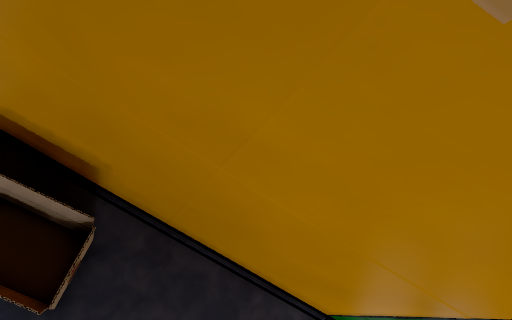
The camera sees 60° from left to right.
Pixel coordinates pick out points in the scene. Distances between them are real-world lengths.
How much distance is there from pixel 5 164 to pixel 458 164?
0.903m

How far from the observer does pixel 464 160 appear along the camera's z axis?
1.230 ft

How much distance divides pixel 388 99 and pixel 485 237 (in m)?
0.216

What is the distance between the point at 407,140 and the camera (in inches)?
15.19

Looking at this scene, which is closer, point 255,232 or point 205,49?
point 205,49

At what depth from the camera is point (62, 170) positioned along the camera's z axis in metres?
0.983

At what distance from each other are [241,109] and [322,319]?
78.1 centimetres

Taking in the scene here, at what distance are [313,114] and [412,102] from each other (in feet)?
0.319

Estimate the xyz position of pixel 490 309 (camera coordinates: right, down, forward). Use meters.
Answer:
(0.325, 0.207, 0.619)

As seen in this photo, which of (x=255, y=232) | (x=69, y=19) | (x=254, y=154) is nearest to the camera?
(x=69, y=19)

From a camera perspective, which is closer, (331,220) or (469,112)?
(469,112)

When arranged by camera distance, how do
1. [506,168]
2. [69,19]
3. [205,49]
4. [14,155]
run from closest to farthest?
[506,168]
[205,49]
[69,19]
[14,155]

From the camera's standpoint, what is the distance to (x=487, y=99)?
12.19 inches

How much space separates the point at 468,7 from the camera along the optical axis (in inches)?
10.17

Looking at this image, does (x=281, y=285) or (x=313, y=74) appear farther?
(x=281, y=285)

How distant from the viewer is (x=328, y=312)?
1.063 m

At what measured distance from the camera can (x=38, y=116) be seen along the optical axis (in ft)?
2.546

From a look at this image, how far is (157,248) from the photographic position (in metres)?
1.002

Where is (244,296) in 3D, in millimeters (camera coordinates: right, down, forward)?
(-27, 317, 1036)

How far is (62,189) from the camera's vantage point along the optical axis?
971 mm

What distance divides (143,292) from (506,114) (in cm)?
83.7

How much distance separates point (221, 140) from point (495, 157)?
300 mm

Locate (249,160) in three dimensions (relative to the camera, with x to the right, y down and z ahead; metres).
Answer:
(-0.008, 0.001, 0.556)
